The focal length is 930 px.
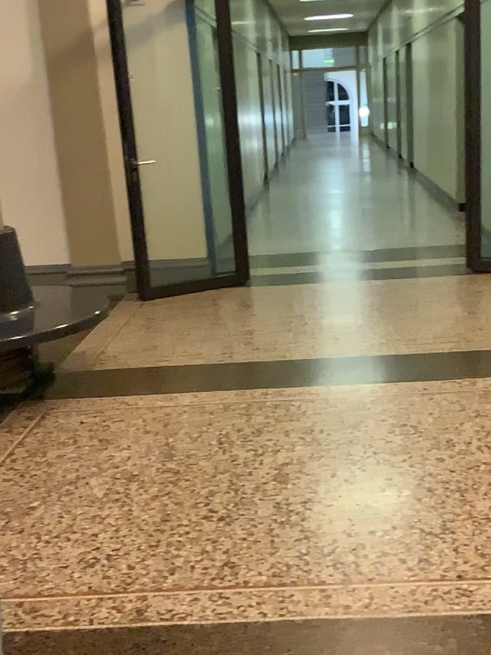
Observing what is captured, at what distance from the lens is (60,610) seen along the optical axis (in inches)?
111

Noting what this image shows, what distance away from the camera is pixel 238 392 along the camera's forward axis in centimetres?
469

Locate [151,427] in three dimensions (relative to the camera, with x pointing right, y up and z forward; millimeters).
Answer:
(-430, -461, 4296)

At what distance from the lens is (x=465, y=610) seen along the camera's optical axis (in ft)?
8.59

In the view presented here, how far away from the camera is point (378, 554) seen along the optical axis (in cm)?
299

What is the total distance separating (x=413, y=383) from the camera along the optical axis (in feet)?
15.1

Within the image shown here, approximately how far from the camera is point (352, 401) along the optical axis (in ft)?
14.6

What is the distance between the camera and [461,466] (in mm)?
3602

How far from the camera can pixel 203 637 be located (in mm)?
2599

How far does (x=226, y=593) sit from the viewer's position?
2.83 metres
